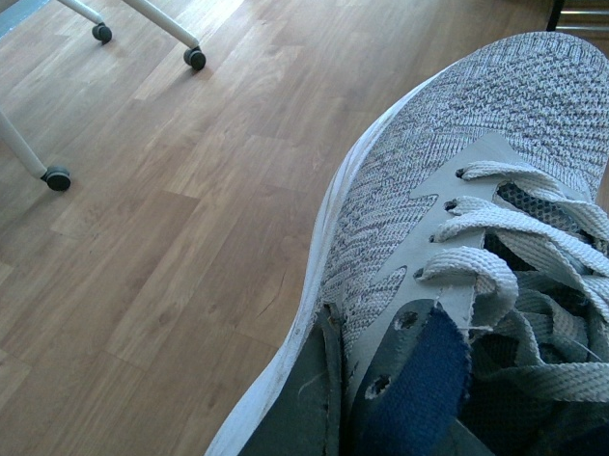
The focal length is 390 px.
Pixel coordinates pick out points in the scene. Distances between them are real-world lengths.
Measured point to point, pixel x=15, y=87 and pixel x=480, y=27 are 1433 millimeters apart.
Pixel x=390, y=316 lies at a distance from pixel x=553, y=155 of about 83 millimeters.
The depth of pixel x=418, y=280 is 82 millimeters.
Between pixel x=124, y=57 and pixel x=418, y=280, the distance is 1406 millimeters.
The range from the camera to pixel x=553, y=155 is 119 millimeters.
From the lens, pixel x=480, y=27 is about 887 millimeters away.
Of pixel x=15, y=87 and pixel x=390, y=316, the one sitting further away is pixel x=15, y=87.
